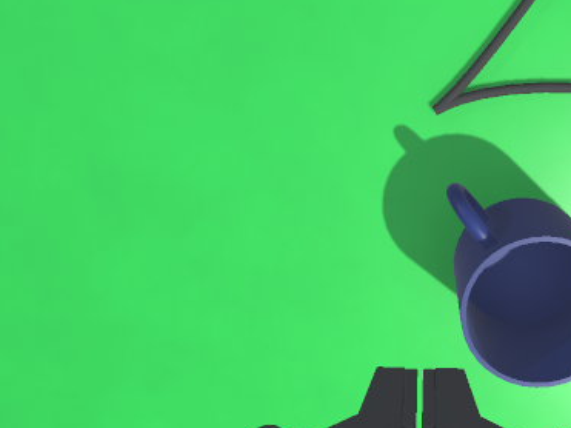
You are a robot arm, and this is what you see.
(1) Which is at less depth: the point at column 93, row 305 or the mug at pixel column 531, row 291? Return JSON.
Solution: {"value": "mug at pixel column 531, row 291"}
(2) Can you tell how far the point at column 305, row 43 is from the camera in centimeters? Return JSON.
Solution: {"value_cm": 41.5}
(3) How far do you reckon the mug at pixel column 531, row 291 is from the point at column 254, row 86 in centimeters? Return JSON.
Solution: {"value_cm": 22.7}
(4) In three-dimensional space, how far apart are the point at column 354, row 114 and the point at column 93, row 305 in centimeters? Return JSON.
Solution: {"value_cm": 22.3}
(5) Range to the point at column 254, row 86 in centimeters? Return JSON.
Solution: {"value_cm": 43.0}
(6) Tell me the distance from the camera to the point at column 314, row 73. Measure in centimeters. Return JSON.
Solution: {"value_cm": 41.9}
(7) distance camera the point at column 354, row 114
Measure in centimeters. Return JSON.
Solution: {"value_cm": 42.2}
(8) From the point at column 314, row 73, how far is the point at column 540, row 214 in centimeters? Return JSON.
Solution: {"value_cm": 16.7}
